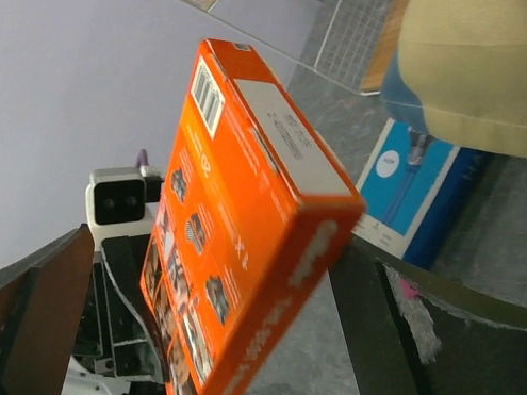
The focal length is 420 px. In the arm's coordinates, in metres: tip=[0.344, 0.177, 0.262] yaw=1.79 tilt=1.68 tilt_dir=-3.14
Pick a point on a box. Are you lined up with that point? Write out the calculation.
Box: at (418, 178)
Going straight down, the gripper lands at: (213, 238)
Offset right in the image ≈ -0.011 m, after correcting for the viewing angle (in raw pixels, the point is right of the landing spot)
Offset up in the image ≈ 0.190 m
Image right, in the arm's axes = (cos(yaw), sin(yaw)) = (cos(1.79), sin(1.79)) = (-0.217, 0.976)
Image up, in the arm's axes = (-sin(yaw), cos(yaw)) = (-0.976, -0.217)
Move = offset right × image right + offset up × image up = -0.011 × (-0.217, 0.976) + 0.190 × (-0.976, -0.217) = (-0.183, -0.052) m
Target = tip + move = (0.344, 0.177) + (-0.183, -0.052) = (0.161, 0.125) m
Length of the move = √((-0.183)² + (-0.052)²) = 0.190 m
Lined up (within 0.02 m)? 0.190 ≥ 0.02, so no
